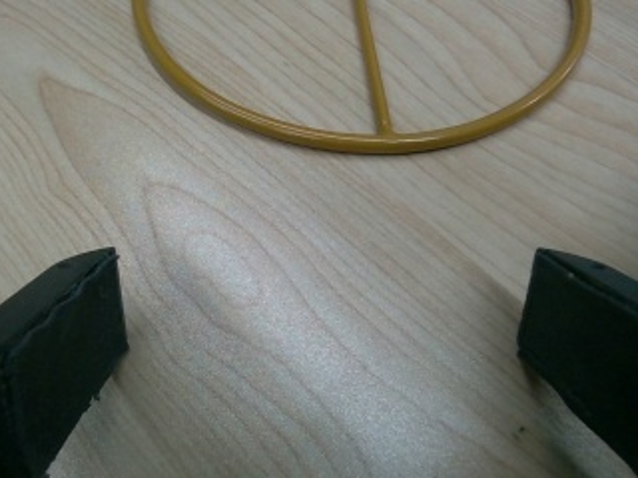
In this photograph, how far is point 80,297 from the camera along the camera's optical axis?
6.6 centimetres

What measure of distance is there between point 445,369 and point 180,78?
10.9 centimetres

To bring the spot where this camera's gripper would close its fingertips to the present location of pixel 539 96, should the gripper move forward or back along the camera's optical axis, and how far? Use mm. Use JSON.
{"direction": "forward", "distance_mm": 21}

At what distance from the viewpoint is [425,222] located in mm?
115

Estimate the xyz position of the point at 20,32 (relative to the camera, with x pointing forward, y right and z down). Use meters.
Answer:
(0.140, -0.102, -0.071)

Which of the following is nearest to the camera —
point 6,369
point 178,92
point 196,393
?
point 6,369

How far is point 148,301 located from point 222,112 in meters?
0.06

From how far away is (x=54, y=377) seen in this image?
6.0 cm

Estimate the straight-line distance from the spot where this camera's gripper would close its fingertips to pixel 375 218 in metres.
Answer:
0.02

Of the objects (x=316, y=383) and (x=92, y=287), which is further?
(x=316, y=383)

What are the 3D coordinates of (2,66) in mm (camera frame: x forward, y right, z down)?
(132, -102, -56)

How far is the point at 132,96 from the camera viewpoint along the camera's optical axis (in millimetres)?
129

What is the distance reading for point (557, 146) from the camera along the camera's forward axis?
129mm

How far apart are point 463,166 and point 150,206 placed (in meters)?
0.09

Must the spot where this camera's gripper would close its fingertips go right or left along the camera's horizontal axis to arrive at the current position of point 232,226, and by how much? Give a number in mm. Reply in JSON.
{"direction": "left", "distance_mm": 22}

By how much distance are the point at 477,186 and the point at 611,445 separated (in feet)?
0.23

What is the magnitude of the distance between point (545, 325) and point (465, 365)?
2.2 cm

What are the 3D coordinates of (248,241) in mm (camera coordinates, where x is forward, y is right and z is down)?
(108, -18, 1)

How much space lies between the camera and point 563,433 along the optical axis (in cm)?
9.3

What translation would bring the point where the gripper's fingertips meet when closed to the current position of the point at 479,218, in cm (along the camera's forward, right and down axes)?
(0.4, 4.2, -1.2)

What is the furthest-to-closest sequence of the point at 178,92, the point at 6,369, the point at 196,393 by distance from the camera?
the point at 178,92
the point at 196,393
the point at 6,369

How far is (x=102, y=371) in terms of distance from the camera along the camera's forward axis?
2.91 inches

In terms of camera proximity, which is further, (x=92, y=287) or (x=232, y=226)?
(x=232, y=226)

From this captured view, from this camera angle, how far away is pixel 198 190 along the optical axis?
0.12 metres

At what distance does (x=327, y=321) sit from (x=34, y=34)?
13.8 cm

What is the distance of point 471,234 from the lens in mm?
114
